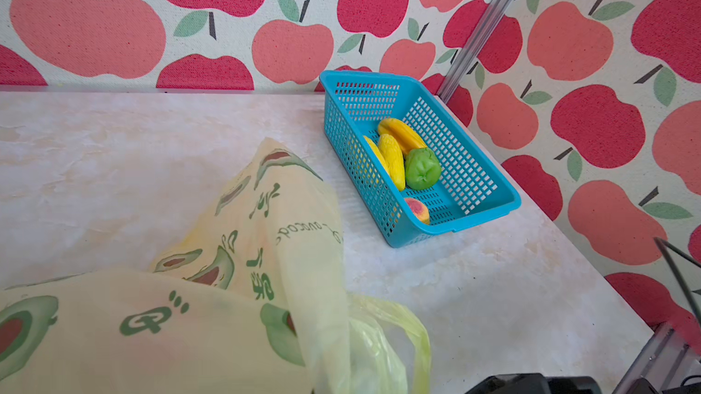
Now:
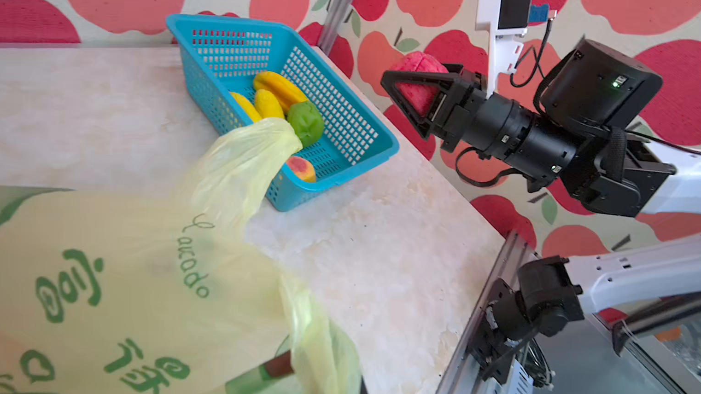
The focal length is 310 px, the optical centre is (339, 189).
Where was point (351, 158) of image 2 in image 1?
[464, 206]
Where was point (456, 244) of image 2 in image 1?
[582, 321]
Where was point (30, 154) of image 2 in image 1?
[217, 171]
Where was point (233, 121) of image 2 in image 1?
[361, 160]
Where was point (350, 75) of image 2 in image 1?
[468, 124]
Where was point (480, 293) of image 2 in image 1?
[613, 388]
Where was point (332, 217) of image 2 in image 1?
[440, 262]
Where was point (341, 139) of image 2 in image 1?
[456, 186]
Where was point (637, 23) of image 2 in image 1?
out of view
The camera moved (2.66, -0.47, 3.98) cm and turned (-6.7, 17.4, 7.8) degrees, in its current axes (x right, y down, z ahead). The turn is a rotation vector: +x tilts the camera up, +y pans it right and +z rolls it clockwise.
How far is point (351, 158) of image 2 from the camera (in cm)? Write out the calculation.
In image 1: (464, 206)
Lens distortion: small
Without the rotation = (464, 206) rotated by (6.7, -17.4, -7.8) degrees = (363, 160)
Shift in x = 363 - 351 = 12 px
Pixels from centre = 363 - 339 = 24 px
Depth = (focal length · move right - pixels from centre · move ahead) / shift = (310 · 2.66 - 24 · 3.98) / 12 = (824.6 - 95.52) / 12 = 729.08 / 12 = 60.8 cm
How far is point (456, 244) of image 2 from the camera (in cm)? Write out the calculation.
In image 1: (582, 321)
Lens distortion: small, but non-square pixels can throw off triangulation
Estimated depth ≈ 63.1 cm
